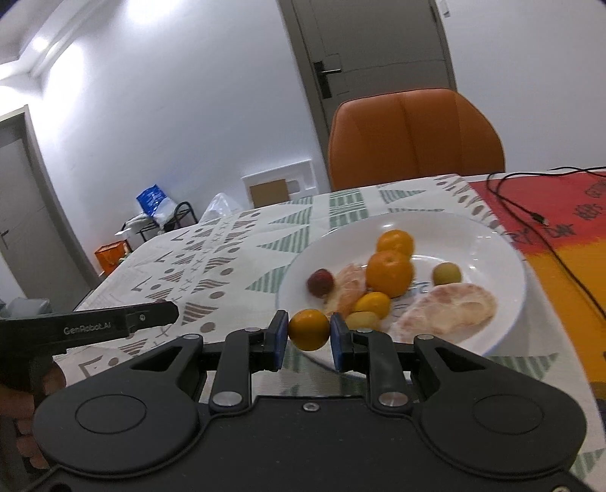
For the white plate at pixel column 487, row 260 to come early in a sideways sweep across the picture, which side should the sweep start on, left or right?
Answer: Right
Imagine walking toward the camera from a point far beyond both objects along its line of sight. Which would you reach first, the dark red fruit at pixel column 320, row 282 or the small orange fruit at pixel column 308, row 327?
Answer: The dark red fruit
